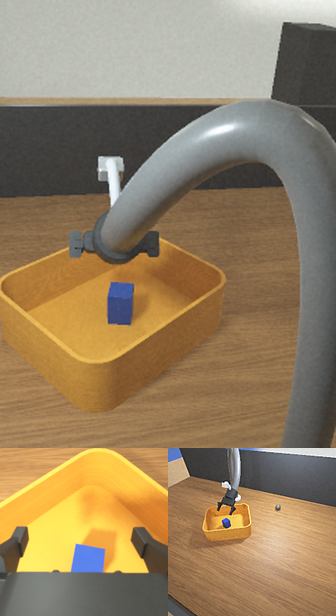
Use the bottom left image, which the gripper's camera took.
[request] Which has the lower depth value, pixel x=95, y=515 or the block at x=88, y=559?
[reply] block at x=88, y=559
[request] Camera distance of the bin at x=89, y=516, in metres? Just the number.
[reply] 0.297
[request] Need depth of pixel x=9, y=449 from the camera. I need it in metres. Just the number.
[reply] 0.343
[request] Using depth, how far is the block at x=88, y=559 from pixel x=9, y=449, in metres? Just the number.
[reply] 0.307
